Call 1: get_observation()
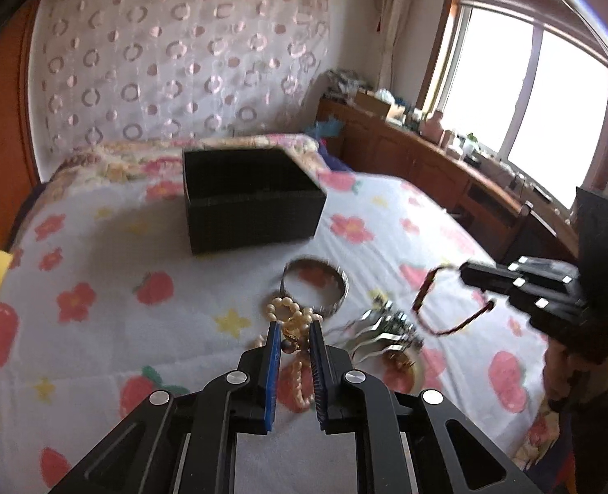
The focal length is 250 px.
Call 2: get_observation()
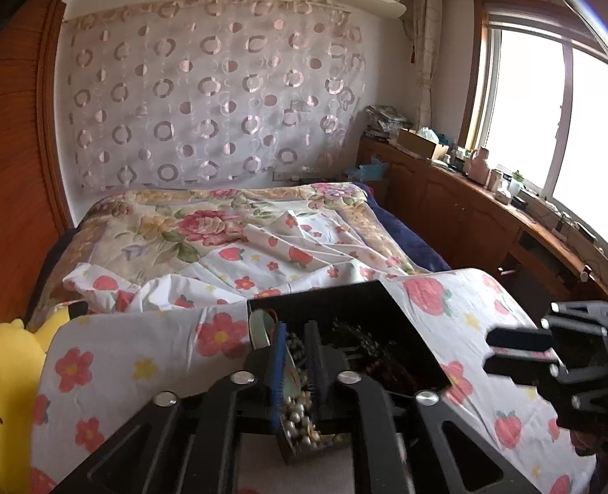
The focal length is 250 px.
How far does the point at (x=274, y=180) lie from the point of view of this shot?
About 201.9cm

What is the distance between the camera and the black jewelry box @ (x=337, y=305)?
About 22.9cm

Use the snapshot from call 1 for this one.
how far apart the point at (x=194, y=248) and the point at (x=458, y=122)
About 208.3cm

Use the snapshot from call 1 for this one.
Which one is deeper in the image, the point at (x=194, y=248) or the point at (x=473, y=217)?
The point at (x=473, y=217)

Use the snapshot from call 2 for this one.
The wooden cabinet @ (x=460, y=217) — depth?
About 128.5cm

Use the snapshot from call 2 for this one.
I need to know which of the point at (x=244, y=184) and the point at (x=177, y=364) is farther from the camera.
The point at (x=244, y=184)

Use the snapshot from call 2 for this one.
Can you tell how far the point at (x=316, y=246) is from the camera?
About 83.7cm

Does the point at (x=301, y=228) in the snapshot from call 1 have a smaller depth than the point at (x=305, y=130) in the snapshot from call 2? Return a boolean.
True

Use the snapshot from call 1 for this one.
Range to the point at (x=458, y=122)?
About 151.3cm

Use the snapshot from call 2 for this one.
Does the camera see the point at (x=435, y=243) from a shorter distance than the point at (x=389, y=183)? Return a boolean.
True

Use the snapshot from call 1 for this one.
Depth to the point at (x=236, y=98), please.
About 171.3cm

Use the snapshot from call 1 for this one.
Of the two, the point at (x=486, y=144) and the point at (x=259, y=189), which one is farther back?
The point at (x=486, y=144)

